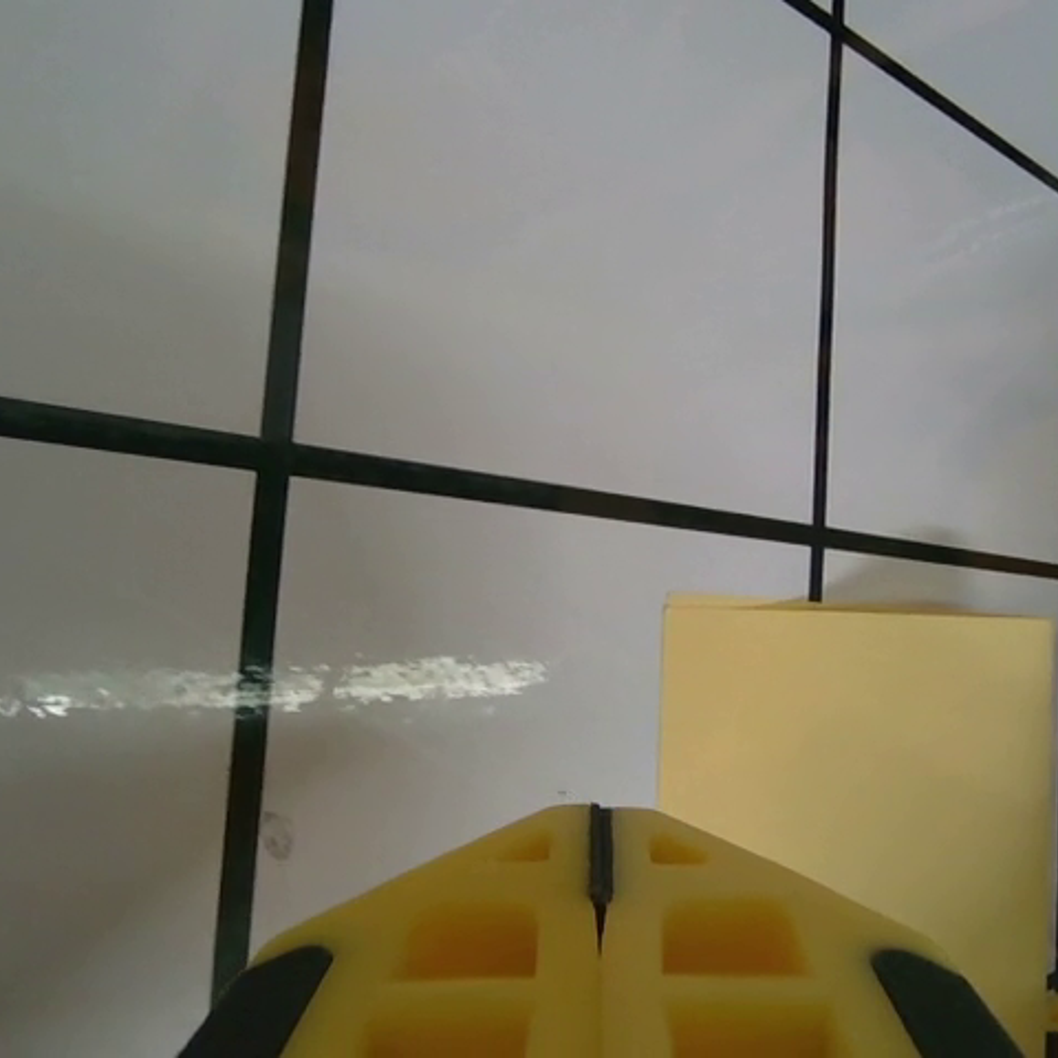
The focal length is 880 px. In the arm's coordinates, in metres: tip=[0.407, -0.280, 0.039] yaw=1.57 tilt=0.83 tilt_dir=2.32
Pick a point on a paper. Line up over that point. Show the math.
Paper: pixel (858, 761)
Going straight down, the gripper lands at: (464, 801)
Error right in the picture ≈ 0.078 m
Error up in the picture ≈ -0.003 m
Picture right, in the arm's axes = (cos(yaw), sin(yaw)) = (cos(1.57), sin(1.57)) = (0.001, 1.000)
Picture up, in the arm's axes = (-sin(yaw), cos(yaw)) = (-1.000, 0.001)
Move = error right * picture right + error up * picture up = 0.078 * (0.001, 1.000) + (-0.003) * (-1.000, 0.001) = (0.003, 0.078) m
Goal = tip + move = (0.407, -0.280) + (0.003, 0.078) = (0.410, -0.202) m
Length of the move = sqrt(0.003^2 + 0.078^2) = 0.078 m
Lined up to begin with (within 0.02 m)? 0.078 >= 0.02, so no
